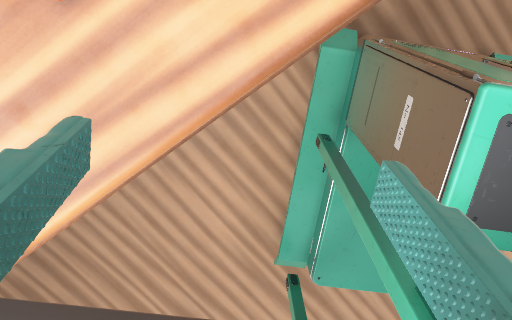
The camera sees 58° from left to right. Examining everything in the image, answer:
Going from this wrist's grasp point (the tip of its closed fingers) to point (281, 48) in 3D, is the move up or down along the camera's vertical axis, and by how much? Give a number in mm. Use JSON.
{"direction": "up", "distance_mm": 94}

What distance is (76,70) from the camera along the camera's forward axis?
38.4 centimetres

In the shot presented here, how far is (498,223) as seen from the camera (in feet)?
1.884

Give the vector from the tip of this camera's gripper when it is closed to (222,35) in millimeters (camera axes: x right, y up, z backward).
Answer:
(-19, 104, -170)

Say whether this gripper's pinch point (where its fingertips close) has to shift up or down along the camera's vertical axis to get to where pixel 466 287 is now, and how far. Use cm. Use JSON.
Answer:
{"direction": "down", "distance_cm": 3.4}

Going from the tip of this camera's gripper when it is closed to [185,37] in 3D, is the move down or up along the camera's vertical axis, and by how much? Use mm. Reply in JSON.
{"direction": "up", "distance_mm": 102}

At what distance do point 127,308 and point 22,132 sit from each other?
127.8cm

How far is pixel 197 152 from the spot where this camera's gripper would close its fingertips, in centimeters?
115.7

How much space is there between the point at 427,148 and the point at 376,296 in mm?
1056

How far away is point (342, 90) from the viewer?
3.783 feet

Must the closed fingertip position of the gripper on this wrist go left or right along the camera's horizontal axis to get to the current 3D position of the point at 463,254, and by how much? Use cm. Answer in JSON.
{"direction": "right", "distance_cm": 7.0}

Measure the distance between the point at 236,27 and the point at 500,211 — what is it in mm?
408

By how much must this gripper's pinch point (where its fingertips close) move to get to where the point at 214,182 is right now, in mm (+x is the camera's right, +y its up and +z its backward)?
(-116, -66, -1182)

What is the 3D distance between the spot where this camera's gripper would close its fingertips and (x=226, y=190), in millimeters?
1199

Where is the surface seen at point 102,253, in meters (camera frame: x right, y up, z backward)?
(-0.487, -0.297, -1.466)

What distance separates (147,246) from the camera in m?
1.463

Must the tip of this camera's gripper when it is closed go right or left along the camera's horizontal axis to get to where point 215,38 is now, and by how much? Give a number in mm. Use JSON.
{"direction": "left", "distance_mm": 25}

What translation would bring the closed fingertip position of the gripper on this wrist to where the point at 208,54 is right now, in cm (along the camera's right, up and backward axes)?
(-3.1, 8.9, -17.5)

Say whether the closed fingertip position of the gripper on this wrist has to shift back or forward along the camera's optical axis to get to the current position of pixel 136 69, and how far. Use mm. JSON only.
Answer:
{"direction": "forward", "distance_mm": 177}

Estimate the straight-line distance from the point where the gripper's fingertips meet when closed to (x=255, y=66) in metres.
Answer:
0.197
